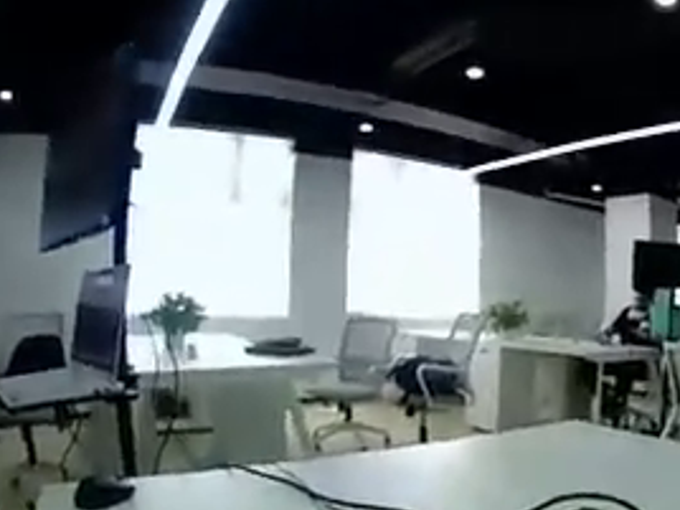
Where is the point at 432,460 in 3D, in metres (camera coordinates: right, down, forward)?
(0.164, 0.373, 0.914)

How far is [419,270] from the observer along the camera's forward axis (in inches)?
227.77

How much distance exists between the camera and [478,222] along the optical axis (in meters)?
6.040

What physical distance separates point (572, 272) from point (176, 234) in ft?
14.494

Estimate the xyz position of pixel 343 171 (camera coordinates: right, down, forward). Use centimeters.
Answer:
(2.4, -88.2, 560.2)

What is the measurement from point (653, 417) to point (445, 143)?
142.71 inches

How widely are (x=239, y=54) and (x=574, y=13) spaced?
8.186 feet

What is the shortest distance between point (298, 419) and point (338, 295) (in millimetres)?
3010

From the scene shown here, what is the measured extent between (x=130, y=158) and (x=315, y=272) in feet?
14.038

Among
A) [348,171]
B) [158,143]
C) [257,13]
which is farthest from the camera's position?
[348,171]

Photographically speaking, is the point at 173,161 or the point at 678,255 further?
the point at 173,161

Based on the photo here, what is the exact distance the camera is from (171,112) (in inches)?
174.58

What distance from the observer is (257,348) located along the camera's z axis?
290.7 cm

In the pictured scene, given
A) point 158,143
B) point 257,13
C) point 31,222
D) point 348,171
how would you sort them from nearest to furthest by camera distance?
1. point 257,13
2. point 31,222
3. point 158,143
4. point 348,171

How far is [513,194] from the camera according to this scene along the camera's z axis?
5.973 meters

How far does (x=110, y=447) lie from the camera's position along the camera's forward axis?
1383mm

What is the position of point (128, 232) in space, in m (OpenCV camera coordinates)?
(-0.502, -0.071, 1.201)

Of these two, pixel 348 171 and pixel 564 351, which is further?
pixel 348 171

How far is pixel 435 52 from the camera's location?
3879 millimetres

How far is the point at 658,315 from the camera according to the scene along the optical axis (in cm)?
365.5

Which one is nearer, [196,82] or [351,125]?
[196,82]

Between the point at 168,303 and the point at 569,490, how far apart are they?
2.898 metres

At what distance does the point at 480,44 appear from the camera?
3675 millimetres
